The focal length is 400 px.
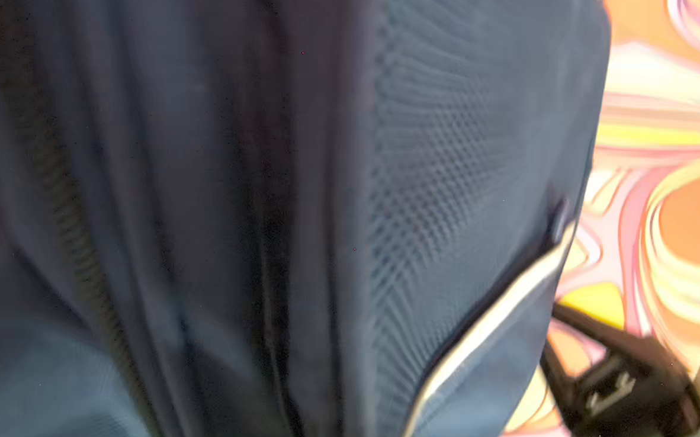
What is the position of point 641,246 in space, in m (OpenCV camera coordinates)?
(0.499, 0.047, 0.698)

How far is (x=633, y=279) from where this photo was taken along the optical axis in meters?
0.686

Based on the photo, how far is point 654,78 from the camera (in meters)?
0.674

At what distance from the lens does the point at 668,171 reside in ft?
2.346

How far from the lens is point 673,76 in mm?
656

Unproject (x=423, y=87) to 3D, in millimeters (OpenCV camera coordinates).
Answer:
(11, -18, 61)

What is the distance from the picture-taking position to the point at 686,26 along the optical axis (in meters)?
0.569

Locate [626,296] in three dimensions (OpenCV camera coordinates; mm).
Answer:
(467, 126, 684)

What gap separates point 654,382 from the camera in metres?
0.226

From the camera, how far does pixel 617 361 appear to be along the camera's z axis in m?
0.239

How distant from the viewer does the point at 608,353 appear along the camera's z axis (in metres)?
0.245

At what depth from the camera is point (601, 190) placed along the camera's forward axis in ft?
2.484
